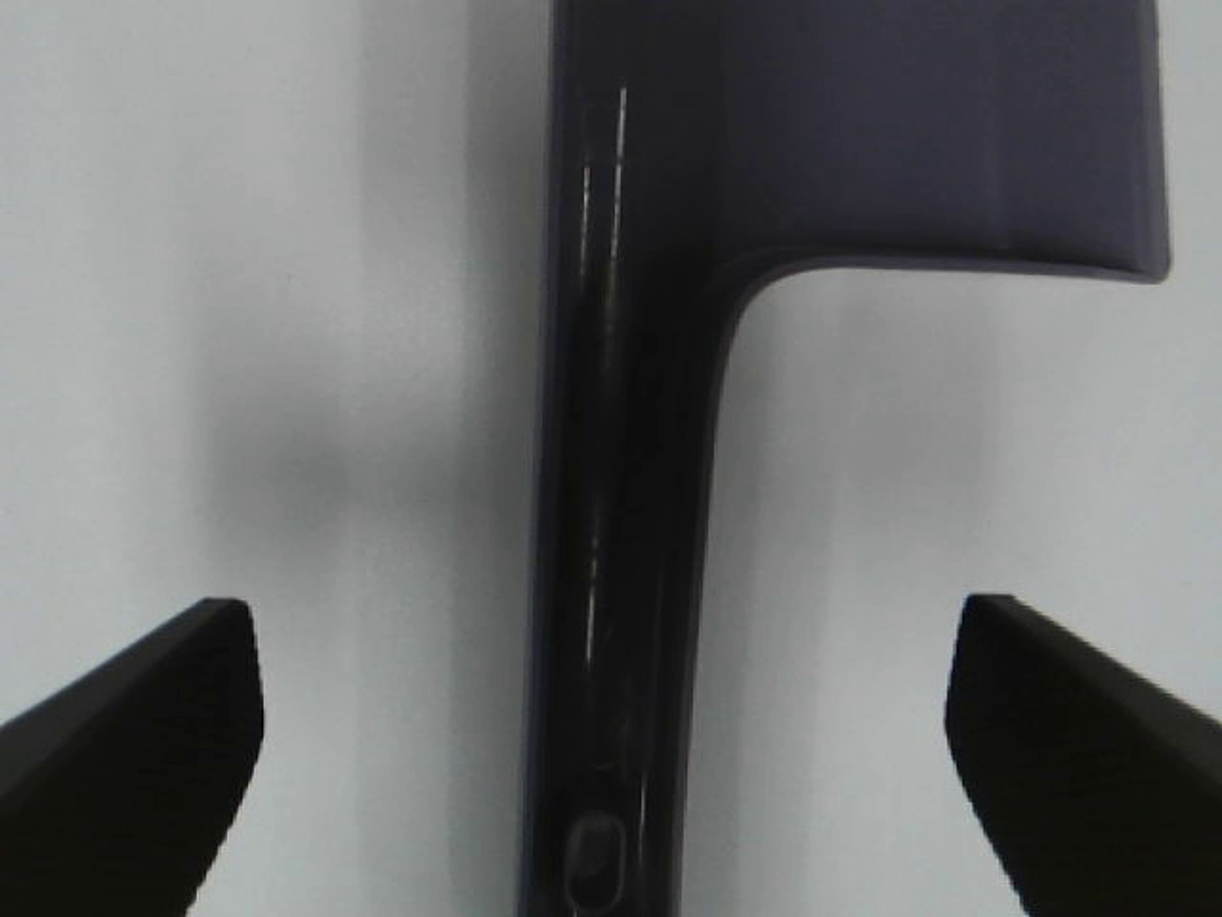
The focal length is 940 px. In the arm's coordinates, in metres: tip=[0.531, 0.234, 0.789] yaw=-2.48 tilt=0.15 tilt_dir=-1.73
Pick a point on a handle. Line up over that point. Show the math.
Handle: pixel (621, 480)
Going straight down, the gripper lands at: (564, 493)
Gap right in the image ~ 0.011 m
Gap up in the image ~ 0.003 m
Image right, in the arm's axes = (cos(yaw), sin(yaw)) = (cos(-2.48), sin(-2.48)) = (-0.789, -0.614)
Image up, in the arm's axes = (-sin(yaw), cos(yaw)) = (0.614, -0.789)
Move = gap right * image right + gap up * image up = 0.011 * (-0.789, -0.614) + 0.003 * (0.614, -0.789) = (-0.007, -0.009) m
New position = tip + move = (0.531, 0.234) + (-0.007, -0.009) = (0.524, 0.225) m
Distance to move = sqrt((-0.007)**2 + (-0.009)**2) = 0.011 m
Already lined up (within 0.02 m)? 0.011 < 0.02, so yes
